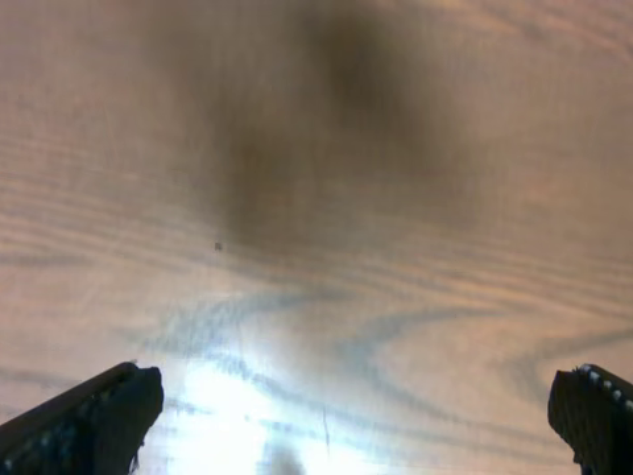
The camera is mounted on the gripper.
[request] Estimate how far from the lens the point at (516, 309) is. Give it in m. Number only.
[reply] 0.261
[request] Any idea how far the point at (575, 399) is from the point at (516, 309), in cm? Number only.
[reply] 18.7
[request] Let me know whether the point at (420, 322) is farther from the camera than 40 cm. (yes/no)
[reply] no
